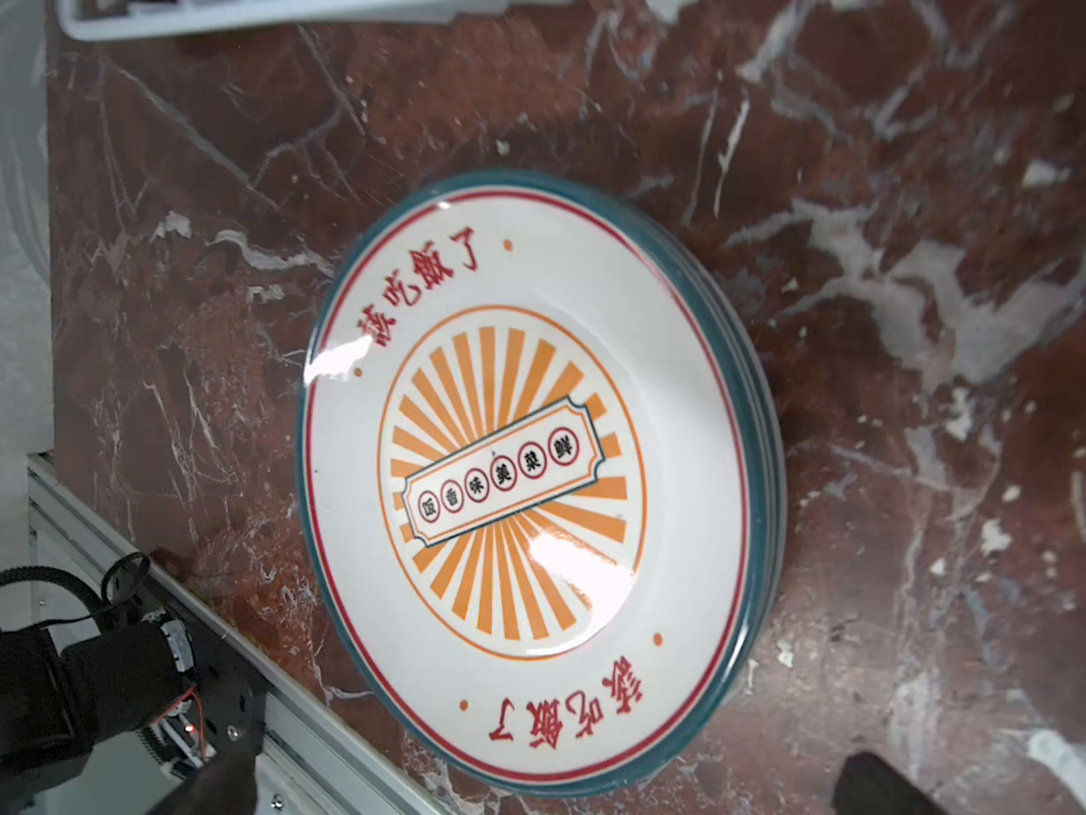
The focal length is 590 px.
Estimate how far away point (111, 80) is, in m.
0.415
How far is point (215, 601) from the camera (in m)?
0.408
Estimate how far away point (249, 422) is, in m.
0.361
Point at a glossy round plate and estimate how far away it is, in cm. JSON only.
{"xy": [543, 461], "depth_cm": 21.4}
